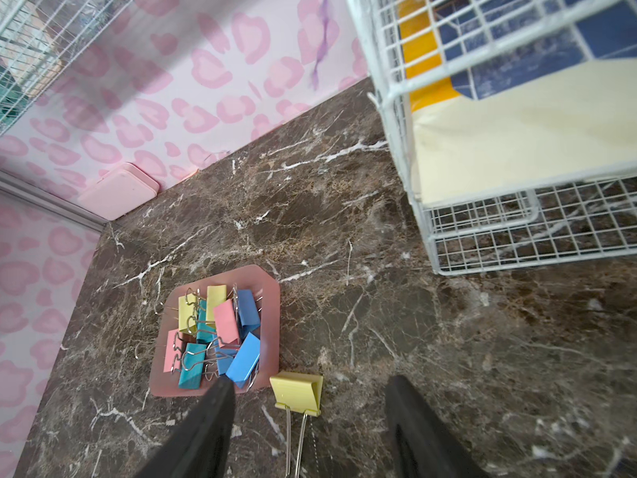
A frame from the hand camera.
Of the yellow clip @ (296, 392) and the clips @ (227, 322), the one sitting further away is the clips.
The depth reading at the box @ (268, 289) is 0.32 m.
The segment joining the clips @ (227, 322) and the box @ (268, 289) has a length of 0.06 m.
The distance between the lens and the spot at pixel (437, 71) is 0.09 m.
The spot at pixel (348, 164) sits 0.37 m from the camera.
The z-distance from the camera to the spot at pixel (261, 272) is 0.33 m.
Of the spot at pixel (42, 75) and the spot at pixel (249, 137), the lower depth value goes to the spot at pixel (42, 75).
